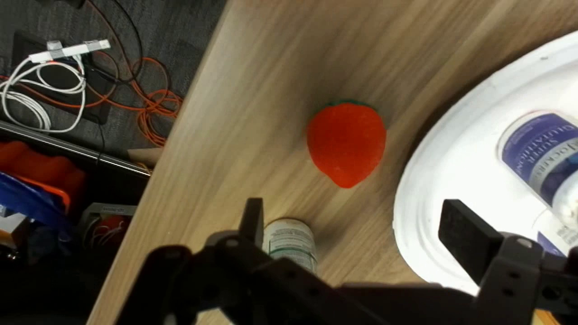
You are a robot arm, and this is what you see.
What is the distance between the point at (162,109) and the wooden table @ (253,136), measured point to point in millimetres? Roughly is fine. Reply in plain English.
Taking depth into account, the point at (162,109) and the wooden table @ (253,136) are 1231 mm apart.
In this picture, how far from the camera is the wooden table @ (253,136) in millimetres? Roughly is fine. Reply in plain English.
The distance between the lens and the wooden table @ (253,136) is 213 mm.
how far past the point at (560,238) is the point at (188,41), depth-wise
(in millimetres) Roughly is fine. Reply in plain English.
The point at (188,41) sits deeper in the scene than the point at (560,238), by 967 mm.
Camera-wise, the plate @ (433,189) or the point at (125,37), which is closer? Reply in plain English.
Looking at the plate @ (433,189) and the point at (125,37), the camera sits closer to the plate @ (433,189).
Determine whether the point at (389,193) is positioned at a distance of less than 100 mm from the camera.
no
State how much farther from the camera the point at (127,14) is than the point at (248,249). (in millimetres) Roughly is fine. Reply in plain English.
The camera's distance to the point at (127,14) is greater than its distance to the point at (248,249) by 1039 mm.
